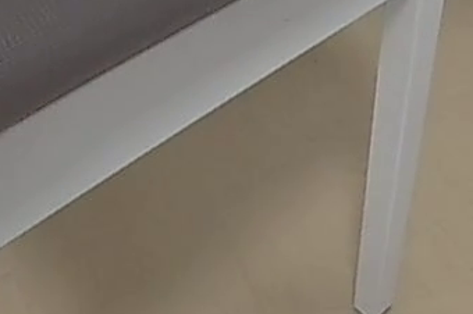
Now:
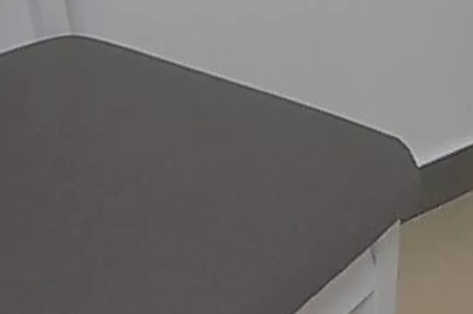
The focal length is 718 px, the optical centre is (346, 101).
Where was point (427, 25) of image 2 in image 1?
out of view
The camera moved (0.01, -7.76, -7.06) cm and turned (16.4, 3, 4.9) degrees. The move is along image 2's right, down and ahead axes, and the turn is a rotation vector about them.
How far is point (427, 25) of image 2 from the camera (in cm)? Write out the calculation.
Same point in image 1: out of view, so can't triangulate
Depth by eye ≈ 98.9 cm
